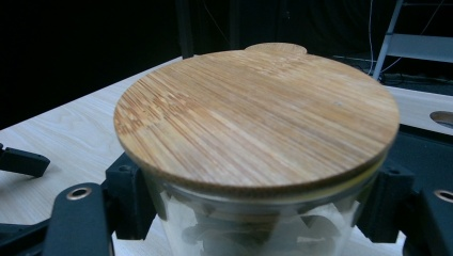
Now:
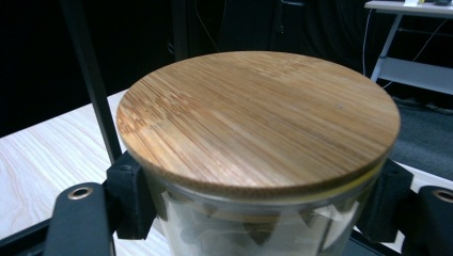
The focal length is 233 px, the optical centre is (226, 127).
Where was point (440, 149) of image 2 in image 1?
out of view
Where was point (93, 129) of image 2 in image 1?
hidden
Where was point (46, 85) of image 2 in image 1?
[76, 80]
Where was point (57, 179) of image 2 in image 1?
hidden
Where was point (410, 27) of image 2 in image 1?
[415, 1]
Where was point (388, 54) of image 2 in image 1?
[395, 31]
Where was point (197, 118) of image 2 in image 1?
moved
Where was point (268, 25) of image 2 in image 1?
[274, 11]
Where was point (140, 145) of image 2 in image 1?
on the gripper
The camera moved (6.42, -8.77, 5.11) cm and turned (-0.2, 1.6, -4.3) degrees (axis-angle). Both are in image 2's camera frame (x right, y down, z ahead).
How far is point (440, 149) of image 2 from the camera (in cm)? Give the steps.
Same point in image 1: out of view, so can't triangulate
Estimated depth ≈ 136.0 cm
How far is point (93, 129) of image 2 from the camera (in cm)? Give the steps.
Same point in image 1: hidden, so can't triangulate
Estimated depth ≈ 38.4 cm
